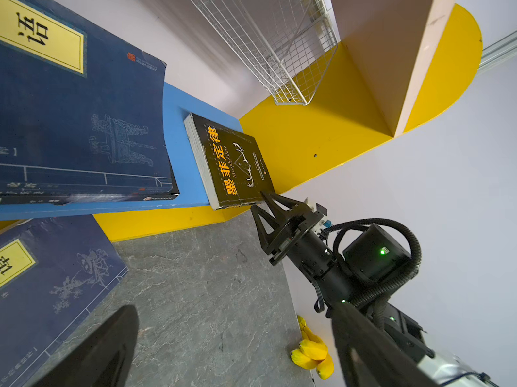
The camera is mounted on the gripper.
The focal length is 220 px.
From the camera's view, does the top navy book at pixel (38, 95) add to the count of things on the gripper's left side?
A: no
B: yes
-> B: yes
If the image is turned a quarter turn counterclockwise, does the black book at pixel (228, 157) end up lower or higher than the top navy book at pixel (38, 95)?
A: higher
B: lower
-> A: higher
